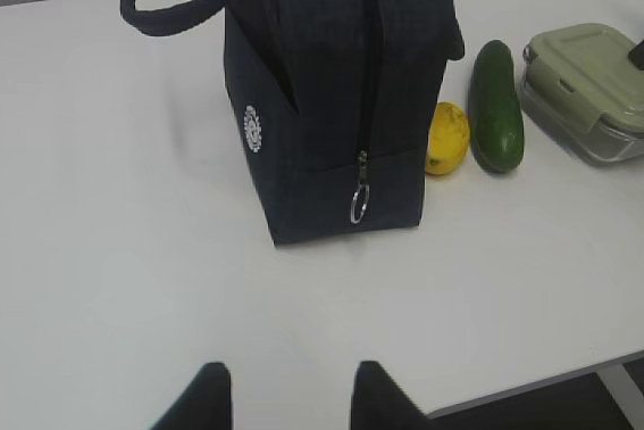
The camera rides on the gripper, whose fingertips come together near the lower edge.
Input: How far the fingers are from the bag @ (336, 114)?
A. 16 cm B. 24 cm
Output: B.
